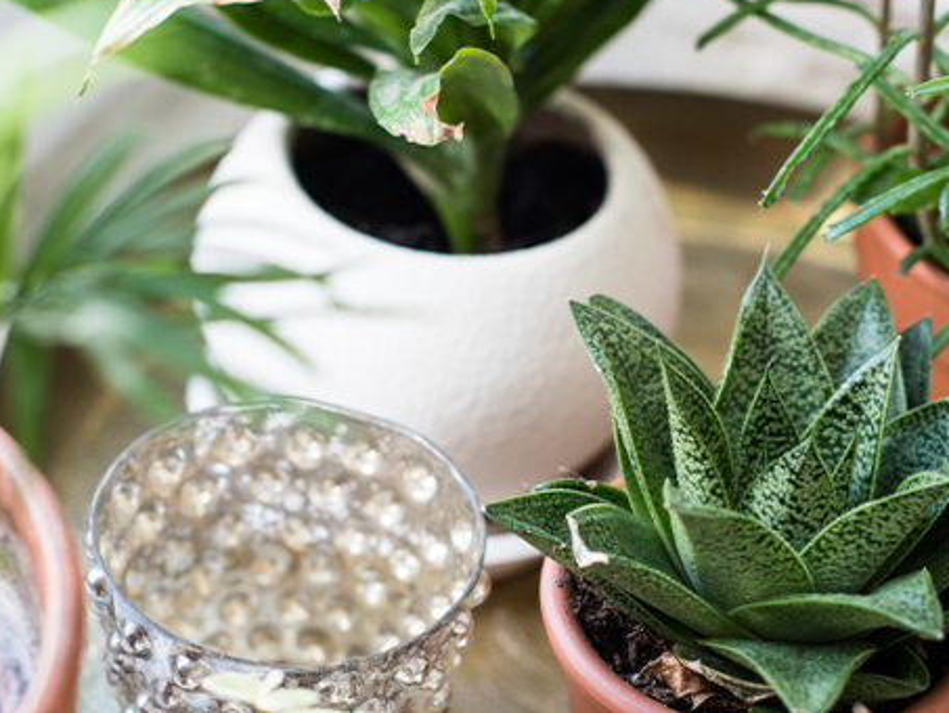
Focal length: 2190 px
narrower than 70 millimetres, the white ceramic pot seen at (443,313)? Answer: no
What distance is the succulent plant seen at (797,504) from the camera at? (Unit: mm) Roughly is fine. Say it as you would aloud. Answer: four hundred twenty-six millimetres
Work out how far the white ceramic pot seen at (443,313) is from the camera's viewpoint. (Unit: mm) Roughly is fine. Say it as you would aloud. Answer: five hundred nineteen millimetres
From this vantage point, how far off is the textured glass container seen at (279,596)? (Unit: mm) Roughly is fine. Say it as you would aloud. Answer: five hundred twenty-five millimetres
